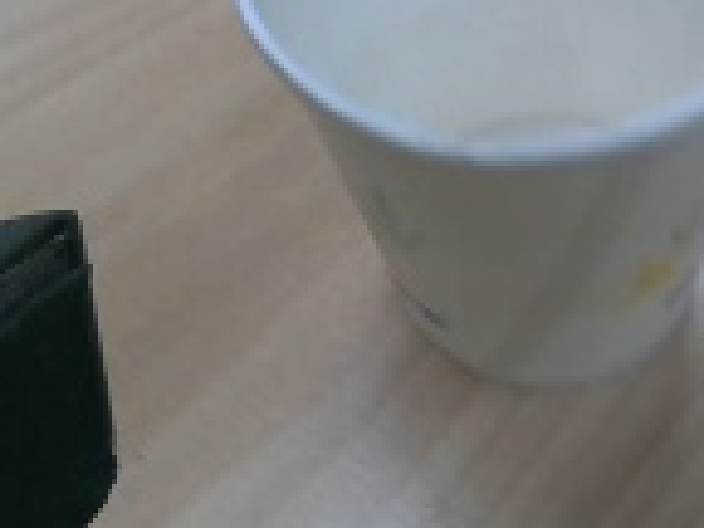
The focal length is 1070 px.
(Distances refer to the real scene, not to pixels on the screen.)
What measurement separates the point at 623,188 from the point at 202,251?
103mm

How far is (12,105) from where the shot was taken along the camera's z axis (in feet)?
0.742

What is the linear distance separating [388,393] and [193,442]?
0.032m

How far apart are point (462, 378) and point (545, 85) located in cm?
5.7

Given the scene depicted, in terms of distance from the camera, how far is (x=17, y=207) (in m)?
0.213

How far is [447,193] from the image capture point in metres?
0.117

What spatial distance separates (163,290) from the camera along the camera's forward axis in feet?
0.648

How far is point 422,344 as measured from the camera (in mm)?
183

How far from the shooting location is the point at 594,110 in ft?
0.640

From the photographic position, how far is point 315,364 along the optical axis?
0.606 ft

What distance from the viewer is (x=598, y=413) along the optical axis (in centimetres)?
17.0

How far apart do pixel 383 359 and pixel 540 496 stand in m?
0.036

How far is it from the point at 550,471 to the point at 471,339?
0.084 ft

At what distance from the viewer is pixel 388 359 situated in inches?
7.18

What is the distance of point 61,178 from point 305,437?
0.074m

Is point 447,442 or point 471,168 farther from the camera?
point 447,442

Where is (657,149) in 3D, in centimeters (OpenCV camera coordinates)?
(3.2, -1.2, 10.7)

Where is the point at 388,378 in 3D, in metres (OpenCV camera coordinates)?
(0.007, 0.019, 0.181)

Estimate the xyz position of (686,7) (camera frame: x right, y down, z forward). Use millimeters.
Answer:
(52, -40, 159)

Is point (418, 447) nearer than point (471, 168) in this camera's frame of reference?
No
